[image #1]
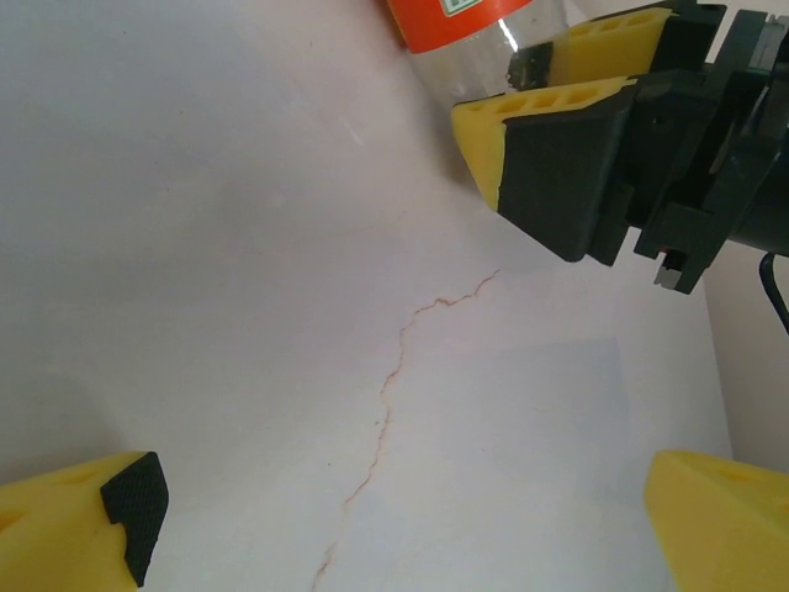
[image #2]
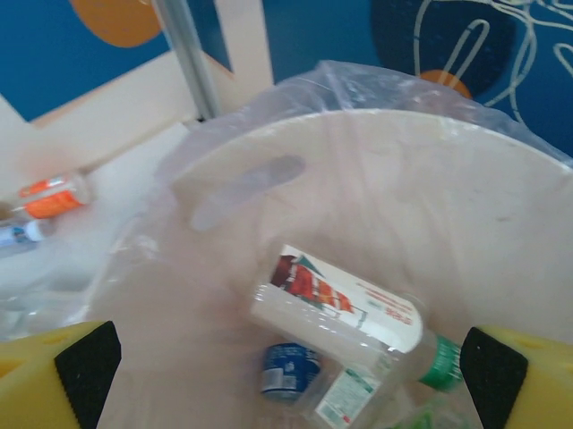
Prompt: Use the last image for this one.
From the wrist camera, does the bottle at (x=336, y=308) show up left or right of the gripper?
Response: Right.

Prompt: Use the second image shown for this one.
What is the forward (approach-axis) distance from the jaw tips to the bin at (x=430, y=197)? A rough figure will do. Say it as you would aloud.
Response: Fifteen centimetres.

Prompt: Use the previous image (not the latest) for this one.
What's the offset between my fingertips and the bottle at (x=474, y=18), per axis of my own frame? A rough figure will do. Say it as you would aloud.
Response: Right: two centimetres, up: nine centimetres, forward: twelve centimetres.

